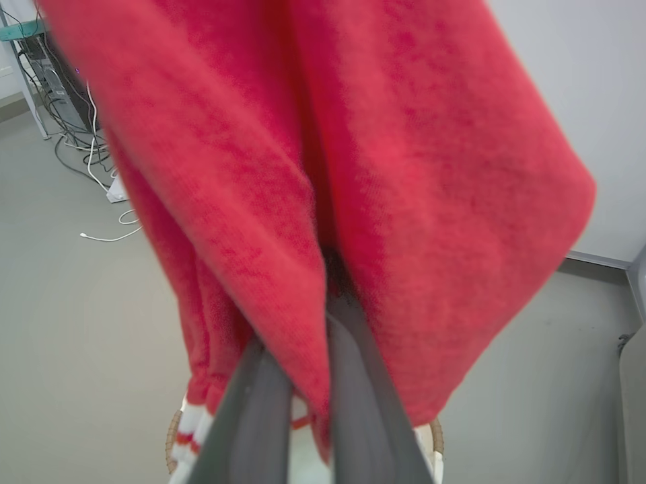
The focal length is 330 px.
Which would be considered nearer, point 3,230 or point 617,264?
point 617,264

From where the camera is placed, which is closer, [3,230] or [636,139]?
[636,139]

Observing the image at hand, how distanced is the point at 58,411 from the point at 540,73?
99.2 centimetres

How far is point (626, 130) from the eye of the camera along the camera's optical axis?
0.487 meters

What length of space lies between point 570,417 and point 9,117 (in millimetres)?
3040

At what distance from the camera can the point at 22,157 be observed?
4.823 feet

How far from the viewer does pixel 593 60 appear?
0.450m

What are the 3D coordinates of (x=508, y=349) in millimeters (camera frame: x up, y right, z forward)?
(-194, 332, 591)

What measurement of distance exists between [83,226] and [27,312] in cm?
32.8

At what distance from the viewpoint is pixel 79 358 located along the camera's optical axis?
0.652 m

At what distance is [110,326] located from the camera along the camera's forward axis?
27.80 inches

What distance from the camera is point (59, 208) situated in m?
1.093

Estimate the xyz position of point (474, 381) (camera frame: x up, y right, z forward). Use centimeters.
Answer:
(-23.5, 25.4, 55.5)

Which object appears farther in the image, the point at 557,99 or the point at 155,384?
the point at 155,384

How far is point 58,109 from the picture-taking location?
1.527m

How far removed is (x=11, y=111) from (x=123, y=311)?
224.5cm

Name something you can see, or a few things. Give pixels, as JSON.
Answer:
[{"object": "red fabric", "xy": [323, 169]}]

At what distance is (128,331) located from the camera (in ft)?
2.264
